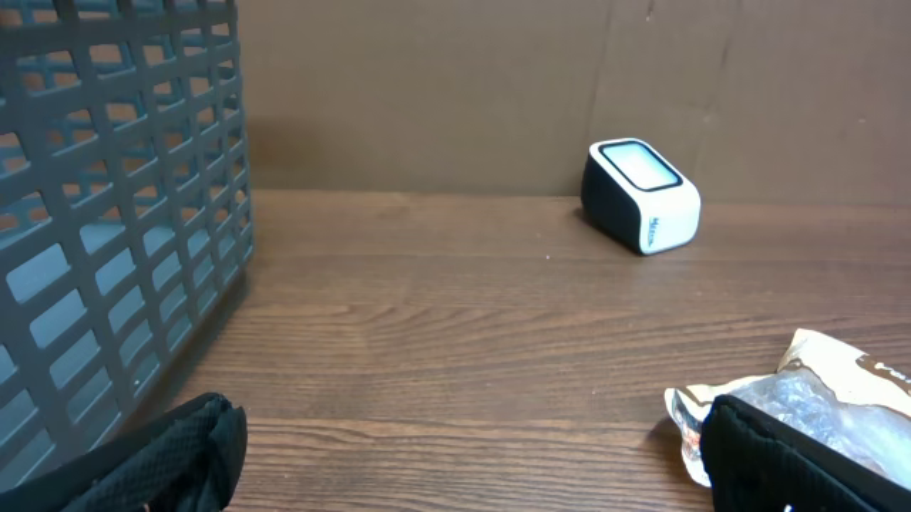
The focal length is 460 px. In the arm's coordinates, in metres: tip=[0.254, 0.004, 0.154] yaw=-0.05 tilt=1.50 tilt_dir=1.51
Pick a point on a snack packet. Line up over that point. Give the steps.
Snack packet: pixel (840, 397)
Spot straight below the gripper: below the image
Error right in the image ~ 0.243 m
Error up in the image ~ 0.134 m
Image right, in the arm's axes = (cos(yaw), sin(yaw)) = (cos(-0.05), sin(-0.05)) = (0.999, -0.050)
Image up, in the arm's axes = (-sin(yaw), cos(yaw)) = (0.050, 0.999)
Move = error right * image right + error up * image up = 0.243 * (0.999, -0.050) + 0.134 * (0.050, 0.999) = (0.249, 0.122) m
Target = tip + move = (0.254, 0.004) + (0.249, 0.122) = (0.503, 0.126) m
Distance to move = sqrt(0.249**2 + 0.122**2) = 0.277 m
Already lined up (within 0.02 m)? 0.277 >= 0.02, so no
